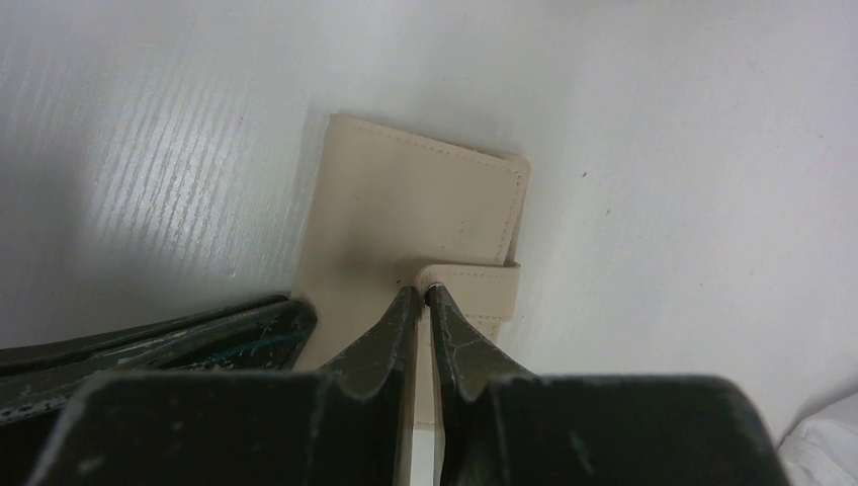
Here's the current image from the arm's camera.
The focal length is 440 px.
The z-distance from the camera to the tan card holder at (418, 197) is 15.2 centimetres.
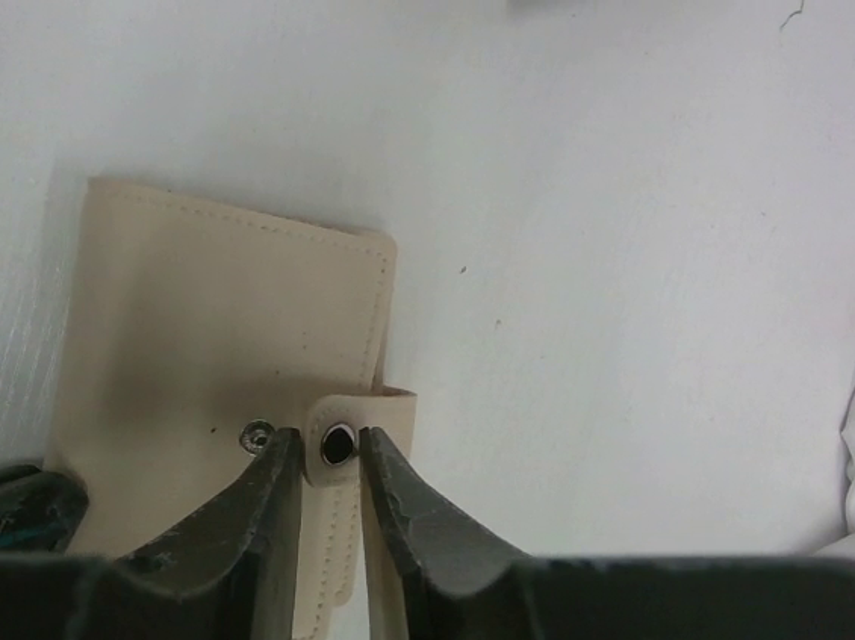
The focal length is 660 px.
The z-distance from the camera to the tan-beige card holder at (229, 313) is 15.0 centimetres.
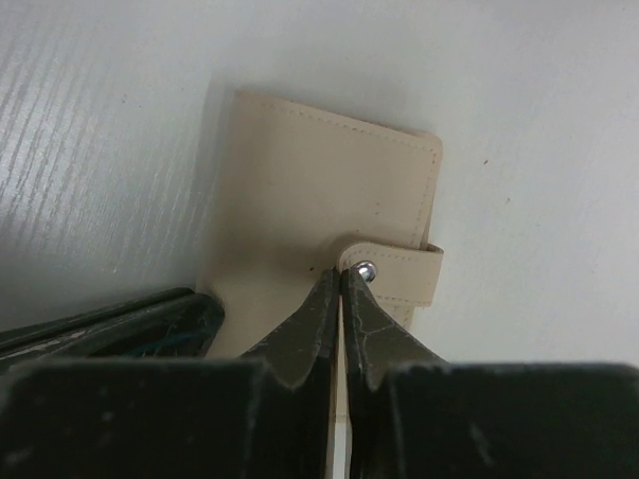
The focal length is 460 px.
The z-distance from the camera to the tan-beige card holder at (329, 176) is 15.1 centimetres.
